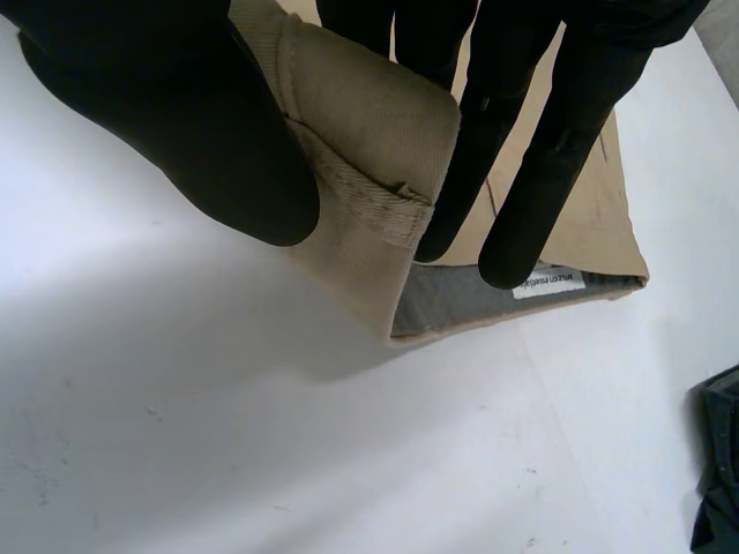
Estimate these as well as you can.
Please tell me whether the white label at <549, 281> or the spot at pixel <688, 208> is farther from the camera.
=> spot at pixel <688, 208>
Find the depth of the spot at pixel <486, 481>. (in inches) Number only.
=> 9
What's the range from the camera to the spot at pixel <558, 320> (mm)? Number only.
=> 293
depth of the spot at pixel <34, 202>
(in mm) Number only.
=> 178
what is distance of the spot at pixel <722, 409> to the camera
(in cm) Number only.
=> 30
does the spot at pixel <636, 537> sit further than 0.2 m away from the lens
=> Yes.
